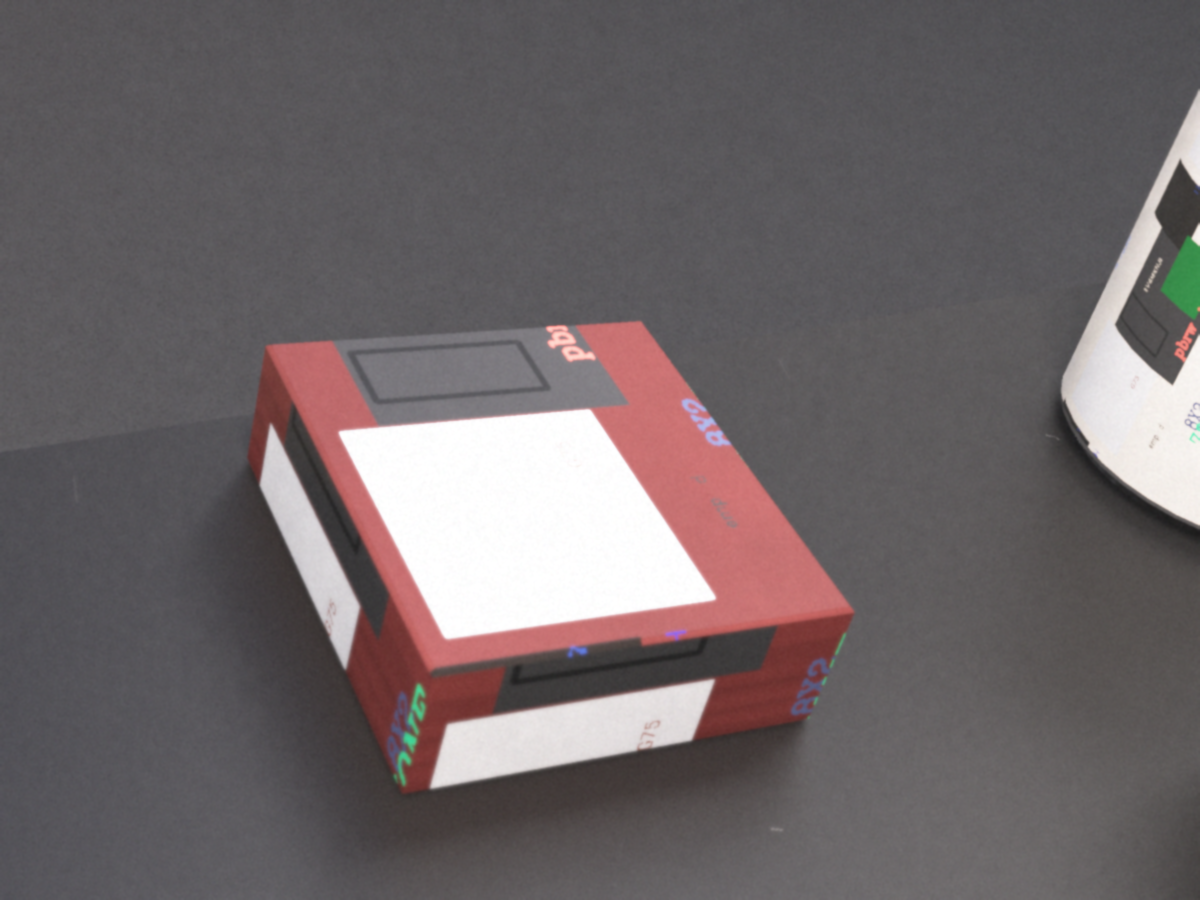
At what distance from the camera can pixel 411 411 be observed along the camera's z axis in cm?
32.5

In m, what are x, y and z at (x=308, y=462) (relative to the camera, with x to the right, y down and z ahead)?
(-0.049, 0.002, 0.317)

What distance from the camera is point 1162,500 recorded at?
39.8 cm

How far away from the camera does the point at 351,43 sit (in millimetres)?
2119

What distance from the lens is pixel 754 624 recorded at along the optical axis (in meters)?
0.303

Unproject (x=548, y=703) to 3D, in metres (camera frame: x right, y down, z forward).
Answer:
(-0.008, 0.039, 0.293)

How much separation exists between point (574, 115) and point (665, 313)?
0.381 metres

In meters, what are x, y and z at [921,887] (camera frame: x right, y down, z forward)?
(0.051, 0.070, 0.304)

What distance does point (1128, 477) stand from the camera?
0.402 metres

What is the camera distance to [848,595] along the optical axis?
358mm

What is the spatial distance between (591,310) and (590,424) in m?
1.474

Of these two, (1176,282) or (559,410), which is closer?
(559,410)

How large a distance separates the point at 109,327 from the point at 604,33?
0.908 m

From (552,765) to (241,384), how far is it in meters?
1.316

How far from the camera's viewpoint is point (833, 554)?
36.7 centimetres

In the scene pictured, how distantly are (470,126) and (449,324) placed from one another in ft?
1.261

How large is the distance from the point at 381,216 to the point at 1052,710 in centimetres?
155.3

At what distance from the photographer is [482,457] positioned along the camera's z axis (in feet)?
1.049

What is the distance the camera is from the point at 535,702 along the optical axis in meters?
0.291

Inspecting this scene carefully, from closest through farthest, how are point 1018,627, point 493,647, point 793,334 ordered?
point 493,647 → point 1018,627 → point 793,334

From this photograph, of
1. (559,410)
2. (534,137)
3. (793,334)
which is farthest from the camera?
(534,137)
